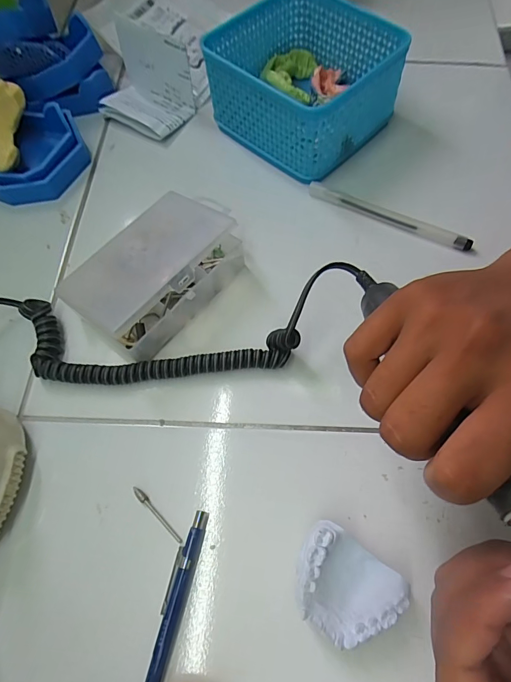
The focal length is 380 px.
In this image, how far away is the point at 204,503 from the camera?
9.19 inches

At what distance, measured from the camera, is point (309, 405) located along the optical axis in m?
0.257

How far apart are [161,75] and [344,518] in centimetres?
41.2

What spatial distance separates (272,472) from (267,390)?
57 millimetres

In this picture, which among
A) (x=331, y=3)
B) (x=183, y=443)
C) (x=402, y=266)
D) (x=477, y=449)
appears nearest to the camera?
(x=477, y=449)

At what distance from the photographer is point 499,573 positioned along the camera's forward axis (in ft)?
0.382

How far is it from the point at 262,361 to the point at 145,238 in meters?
0.116

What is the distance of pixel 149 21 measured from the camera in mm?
444

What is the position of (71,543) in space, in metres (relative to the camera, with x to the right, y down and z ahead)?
(-0.110, 0.124, 0.225)

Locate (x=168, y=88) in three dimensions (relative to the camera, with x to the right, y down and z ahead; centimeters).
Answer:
(-7.7, -22.6, 40.4)

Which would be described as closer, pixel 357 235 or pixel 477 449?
pixel 477 449

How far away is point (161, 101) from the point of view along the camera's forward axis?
1.368 ft

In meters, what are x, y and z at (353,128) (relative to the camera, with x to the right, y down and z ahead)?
(0.085, -0.174, 0.348)

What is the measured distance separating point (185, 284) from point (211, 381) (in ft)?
0.219

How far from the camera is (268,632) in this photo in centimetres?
19.5

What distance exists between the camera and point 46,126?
386 millimetres

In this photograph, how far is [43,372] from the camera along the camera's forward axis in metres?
0.275

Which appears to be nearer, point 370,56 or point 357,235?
point 357,235

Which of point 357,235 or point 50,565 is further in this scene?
point 357,235

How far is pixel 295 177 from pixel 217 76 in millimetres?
95

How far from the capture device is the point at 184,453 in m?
0.251

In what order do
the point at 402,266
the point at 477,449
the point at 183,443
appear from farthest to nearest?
the point at 402,266 > the point at 183,443 > the point at 477,449
